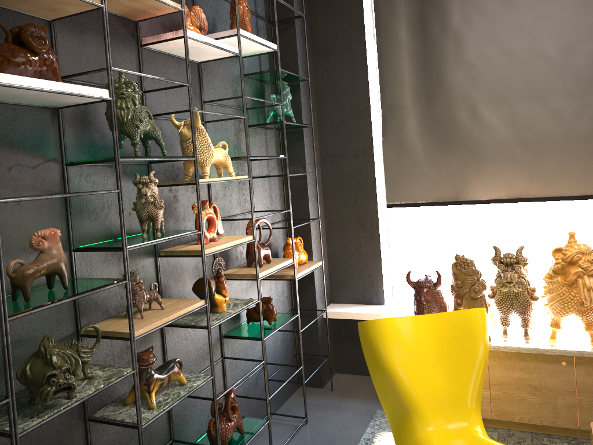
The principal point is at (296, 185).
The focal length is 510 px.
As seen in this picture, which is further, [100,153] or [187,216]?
[187,216]

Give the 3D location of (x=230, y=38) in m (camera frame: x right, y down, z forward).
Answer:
(-0.37, -0.82, 2.87)

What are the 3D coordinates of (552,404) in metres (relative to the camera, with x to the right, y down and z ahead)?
(1.45, 1.24, 2.91)

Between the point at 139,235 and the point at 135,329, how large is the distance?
0.48 metres

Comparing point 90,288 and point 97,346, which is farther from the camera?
point 97,346

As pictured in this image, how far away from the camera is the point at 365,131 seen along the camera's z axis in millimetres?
3882

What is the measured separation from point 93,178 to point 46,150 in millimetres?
245

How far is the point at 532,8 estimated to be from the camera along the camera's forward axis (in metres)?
3.39

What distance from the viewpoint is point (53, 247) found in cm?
174

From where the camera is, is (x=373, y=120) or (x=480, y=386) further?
(x=373, y=120)

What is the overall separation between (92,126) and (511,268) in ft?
7.65

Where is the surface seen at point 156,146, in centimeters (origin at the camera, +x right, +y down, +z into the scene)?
(-69, -19, 251)

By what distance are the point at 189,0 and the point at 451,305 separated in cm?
273

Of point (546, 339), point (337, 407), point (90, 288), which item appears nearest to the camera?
point (90, 288)

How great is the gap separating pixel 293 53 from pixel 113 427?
2.66m

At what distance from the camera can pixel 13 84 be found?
1.51 m

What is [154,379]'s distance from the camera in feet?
6.87

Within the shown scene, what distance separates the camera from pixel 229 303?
277cm

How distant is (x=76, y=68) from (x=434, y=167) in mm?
2508

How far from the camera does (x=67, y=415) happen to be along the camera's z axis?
1.94 metres

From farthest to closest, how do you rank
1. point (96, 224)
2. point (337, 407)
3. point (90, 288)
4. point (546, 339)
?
1. point (337, 407)
2. point (546, 339)
3. point (96, 224)
4. point (90, 288)

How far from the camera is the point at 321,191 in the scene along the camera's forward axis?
403 cm

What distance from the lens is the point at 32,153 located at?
187cm
